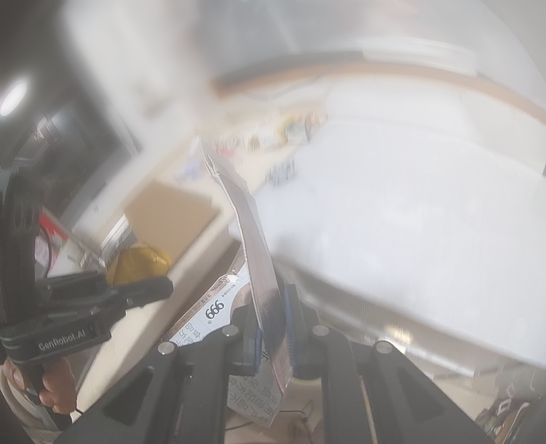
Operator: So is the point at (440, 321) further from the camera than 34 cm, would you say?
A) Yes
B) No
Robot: B) No
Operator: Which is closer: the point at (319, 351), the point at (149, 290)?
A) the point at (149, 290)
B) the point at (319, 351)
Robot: B) the point at (319, 351)
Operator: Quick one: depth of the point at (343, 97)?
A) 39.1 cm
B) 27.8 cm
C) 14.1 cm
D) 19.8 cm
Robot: A) 39.1 cm
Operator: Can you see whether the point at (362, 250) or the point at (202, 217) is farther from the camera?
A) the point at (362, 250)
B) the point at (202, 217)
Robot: B) the point at (202, 217)
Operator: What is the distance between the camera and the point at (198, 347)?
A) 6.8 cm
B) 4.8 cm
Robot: A) 6.8 cm
